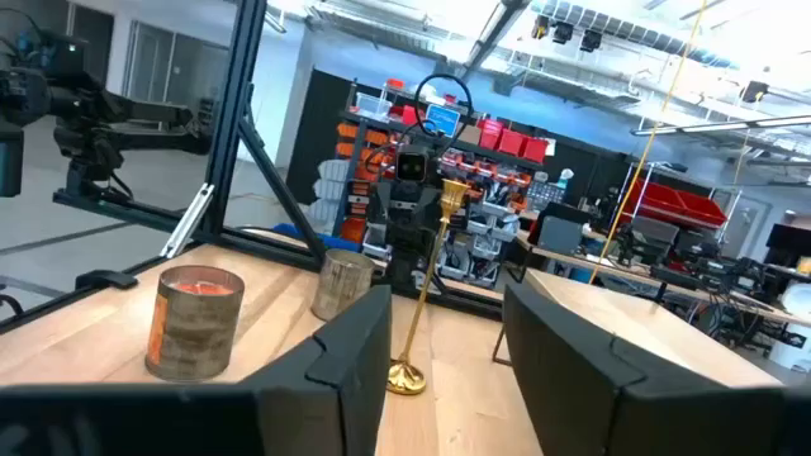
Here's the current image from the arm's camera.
1. How far left/right, up/down and in/out from the fingertips is the orange label @ 161,303? (in cm) Answer in JSON. Count right and down and forward as positive.
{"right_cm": -23.5, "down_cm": 13.5, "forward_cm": 23.0}
2. Looking at the wrist camera feed, what's the up/down separation between the gold holder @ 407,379 and the gripper's pointing line? (in cm) Answer in JSON. Use signs: + is down.
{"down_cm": 27.4}
3. how much do we shift the wrist sideways to center the fingers on the gold holder
(in cm) Answer in JSON. Positive means right.
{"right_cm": -1.2}
4. Compute the distance along the gripper's forward axis from the finger tips to the gold holder. (in cm) Answer in JSON.
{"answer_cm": 29.5}
